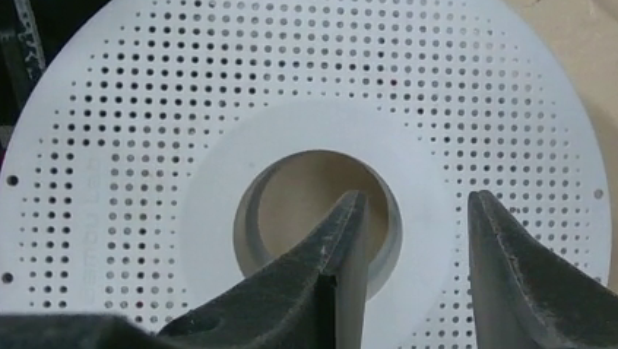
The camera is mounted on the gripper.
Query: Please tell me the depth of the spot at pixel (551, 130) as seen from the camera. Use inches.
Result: approx. 8.1in
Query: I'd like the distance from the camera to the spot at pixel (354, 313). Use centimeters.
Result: approx. 11.5cm
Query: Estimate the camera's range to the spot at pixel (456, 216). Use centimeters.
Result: approx. 20.8cm
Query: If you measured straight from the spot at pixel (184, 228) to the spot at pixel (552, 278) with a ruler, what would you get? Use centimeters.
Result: approx. 14.8cm
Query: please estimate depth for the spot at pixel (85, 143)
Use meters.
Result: approx. 0.219m
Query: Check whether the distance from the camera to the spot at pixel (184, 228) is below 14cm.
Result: no
